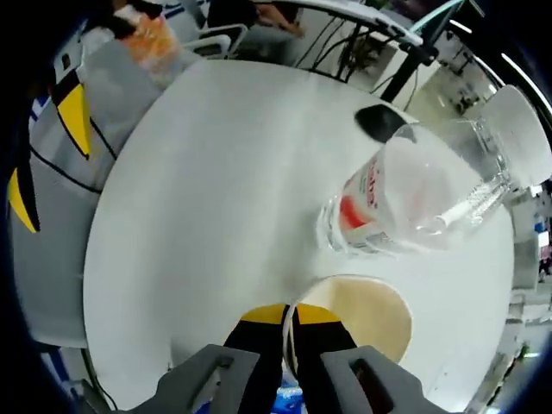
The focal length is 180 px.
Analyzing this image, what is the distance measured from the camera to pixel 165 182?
16.1cm

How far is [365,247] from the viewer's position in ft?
0.300

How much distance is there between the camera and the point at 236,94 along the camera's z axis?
204mm

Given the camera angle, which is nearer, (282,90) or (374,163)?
(374,163)

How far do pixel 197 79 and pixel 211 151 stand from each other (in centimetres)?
16.6

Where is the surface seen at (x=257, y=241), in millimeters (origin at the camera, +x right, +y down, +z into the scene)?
(-25, 23, 160)

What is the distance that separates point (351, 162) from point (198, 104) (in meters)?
0.214

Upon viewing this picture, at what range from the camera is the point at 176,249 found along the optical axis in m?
0.147

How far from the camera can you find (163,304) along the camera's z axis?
131 millimetres

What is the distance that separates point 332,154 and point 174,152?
182mm

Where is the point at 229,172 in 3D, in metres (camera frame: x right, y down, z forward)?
(-0.056, -0.044, 0.174)

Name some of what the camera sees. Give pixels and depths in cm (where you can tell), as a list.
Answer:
- bottle [405, 198]: 5.6 cm
- cup [366, 323]

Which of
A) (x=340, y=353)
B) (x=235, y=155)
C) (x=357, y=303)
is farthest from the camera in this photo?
(x=235, y=155)

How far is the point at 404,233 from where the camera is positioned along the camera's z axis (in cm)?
6.2

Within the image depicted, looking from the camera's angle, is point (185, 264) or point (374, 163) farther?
point (185, 264)

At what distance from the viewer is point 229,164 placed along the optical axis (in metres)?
0.176

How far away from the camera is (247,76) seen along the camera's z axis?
8.58 inches

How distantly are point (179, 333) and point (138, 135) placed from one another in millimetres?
249
